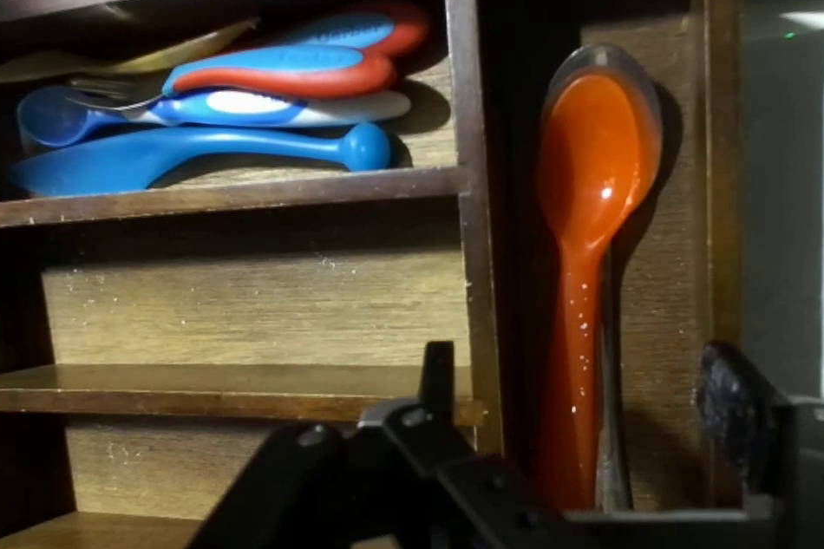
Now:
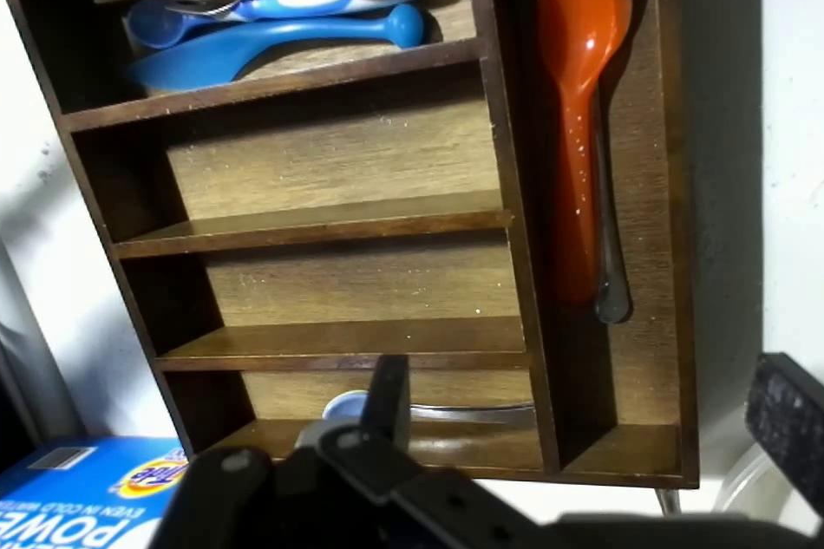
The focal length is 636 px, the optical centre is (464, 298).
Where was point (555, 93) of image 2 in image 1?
[554, 251]
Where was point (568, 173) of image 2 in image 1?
[563, 356]
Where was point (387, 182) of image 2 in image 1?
[321, 342]
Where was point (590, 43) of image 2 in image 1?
[606, 192]
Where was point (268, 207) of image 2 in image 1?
[160, 358]
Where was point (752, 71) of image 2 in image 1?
[810, 250]
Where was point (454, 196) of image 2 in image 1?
[406, 370]
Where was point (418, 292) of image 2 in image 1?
hidden
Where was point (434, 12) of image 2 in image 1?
[405, 139]
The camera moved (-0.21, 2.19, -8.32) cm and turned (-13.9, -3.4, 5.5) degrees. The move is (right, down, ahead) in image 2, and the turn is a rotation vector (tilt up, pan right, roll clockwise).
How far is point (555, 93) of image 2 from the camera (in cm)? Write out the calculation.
Same point in image 1: (554, 251)
Lens distortion: small
Without the rotation = (554, 251) rotated by (13.9, 3.4, -5.5) degrees = (586, 78)
Parallax in x = 586 - 555 = 31 px
Pixels from centre = 586 - 464 = 122 px
Depth = (focal length · move right - pixels from centre · move ahead) / parallax = (636 · (-0.21) - 122 · (-8.32)) / 31 = (-133.56 - (-1015.04)) / 31 = 881.48 / 31 = 28.4 cm
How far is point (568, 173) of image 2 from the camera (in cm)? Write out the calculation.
Same point in image 1: (563, 356)
Lens distortion: small
Without the rotation = (563, 356) rotated by (13.9, 3.4, -5.5) degrees = (601, 189)
Parallax in x = 601 - 568 = 33 px
Pixels from centre = 601 - 464 = 137 px
Depth = (focal length · move right - pixels from centre · move ahead) / parallax = (636 · (-0.21) - 137 · (-8.32)) / 33 = (-133.56 - (-1139.84)) / 33 = 1006.28 / 33 = 30.5 cm
